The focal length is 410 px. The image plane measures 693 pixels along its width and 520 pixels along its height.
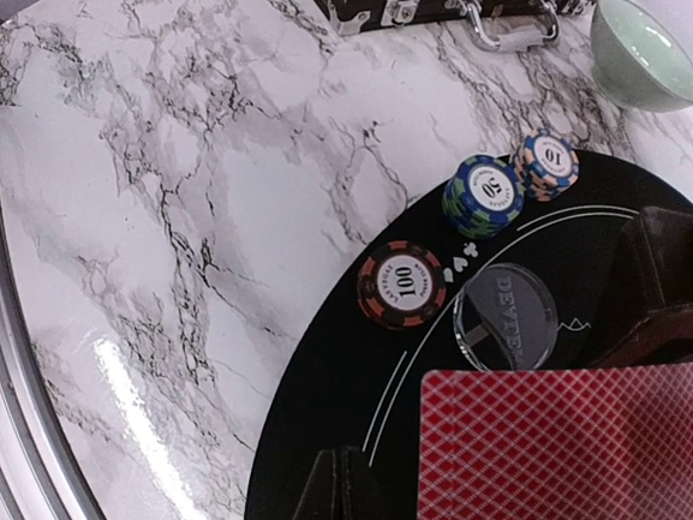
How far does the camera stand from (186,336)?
182 millimetres

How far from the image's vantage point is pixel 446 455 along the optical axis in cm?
7.5

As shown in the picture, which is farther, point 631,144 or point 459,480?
point 631,144

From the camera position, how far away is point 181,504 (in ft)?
0.51

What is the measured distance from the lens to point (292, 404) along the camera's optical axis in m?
0.18

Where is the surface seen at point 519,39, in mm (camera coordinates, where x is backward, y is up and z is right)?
(-278, 174, 138)

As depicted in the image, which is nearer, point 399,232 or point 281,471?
point 281,471

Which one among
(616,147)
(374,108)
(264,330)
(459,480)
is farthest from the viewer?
(616,147)

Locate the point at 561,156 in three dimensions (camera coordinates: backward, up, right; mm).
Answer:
(-222, 62, 130)

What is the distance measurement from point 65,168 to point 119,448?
0.512 feet

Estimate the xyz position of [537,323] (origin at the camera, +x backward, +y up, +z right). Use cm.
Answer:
(-20.3, -3.4, 10.1)

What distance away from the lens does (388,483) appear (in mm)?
173

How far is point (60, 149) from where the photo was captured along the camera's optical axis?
0.20m

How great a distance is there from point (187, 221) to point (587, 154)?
269 mm

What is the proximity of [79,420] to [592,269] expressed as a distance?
29.8 cm

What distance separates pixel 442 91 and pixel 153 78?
188mm

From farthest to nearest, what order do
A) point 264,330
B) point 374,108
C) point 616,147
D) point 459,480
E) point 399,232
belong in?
point 616,147, point 374,108, point 399,232, point 264,330, point 459,480

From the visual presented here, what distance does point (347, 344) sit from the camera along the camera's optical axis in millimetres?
191

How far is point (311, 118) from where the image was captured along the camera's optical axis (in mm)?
231

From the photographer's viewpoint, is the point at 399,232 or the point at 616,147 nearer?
the point at 399,232

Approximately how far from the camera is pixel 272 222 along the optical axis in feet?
0.68

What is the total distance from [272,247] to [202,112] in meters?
0.10

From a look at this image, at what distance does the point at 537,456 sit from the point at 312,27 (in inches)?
11.08
